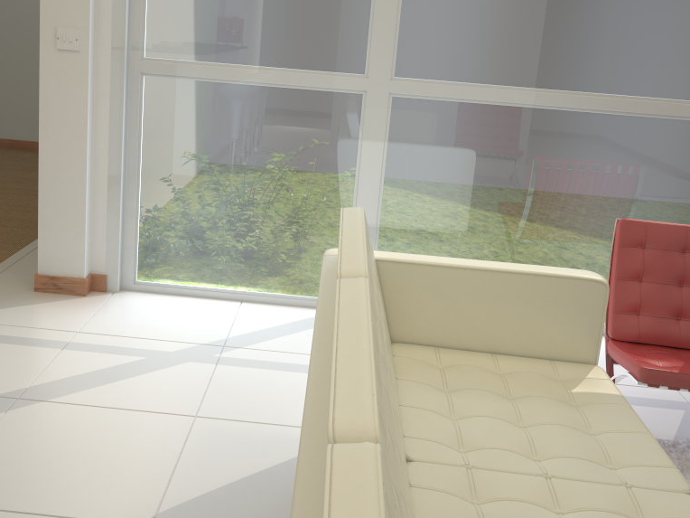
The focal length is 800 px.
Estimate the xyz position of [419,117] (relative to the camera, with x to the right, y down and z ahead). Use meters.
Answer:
(0.39, -0.73, 4.12)

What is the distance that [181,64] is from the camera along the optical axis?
4038 millimetres

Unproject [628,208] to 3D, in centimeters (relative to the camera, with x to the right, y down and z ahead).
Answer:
(147, -27, 424)

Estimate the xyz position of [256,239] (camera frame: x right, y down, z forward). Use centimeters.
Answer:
(-48, -11, 431)

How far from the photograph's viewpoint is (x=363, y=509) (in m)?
1.01

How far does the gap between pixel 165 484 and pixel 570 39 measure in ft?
9.36

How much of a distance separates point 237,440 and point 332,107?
187cm

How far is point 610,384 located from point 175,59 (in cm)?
263

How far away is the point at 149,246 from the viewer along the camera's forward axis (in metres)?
4.33

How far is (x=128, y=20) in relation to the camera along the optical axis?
3968 millimetres

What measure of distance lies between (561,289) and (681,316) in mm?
909

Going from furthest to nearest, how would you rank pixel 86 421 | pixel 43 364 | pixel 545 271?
1. pixel 43 364
2. pixel 86 421
3. pixel 545 271

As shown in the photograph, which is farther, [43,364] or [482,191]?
[482,191]

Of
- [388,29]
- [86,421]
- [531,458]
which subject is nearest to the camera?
[531,458]

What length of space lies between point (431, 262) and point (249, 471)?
944 mm

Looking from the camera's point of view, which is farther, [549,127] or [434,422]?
[549,127]

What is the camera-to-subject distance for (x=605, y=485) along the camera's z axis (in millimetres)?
2074

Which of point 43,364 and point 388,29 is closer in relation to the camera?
point 43,364

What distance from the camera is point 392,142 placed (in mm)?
4156

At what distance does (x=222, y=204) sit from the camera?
14.0 feet

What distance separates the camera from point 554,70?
13.3 ft

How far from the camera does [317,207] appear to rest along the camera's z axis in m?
4.26

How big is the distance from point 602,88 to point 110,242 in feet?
8.82
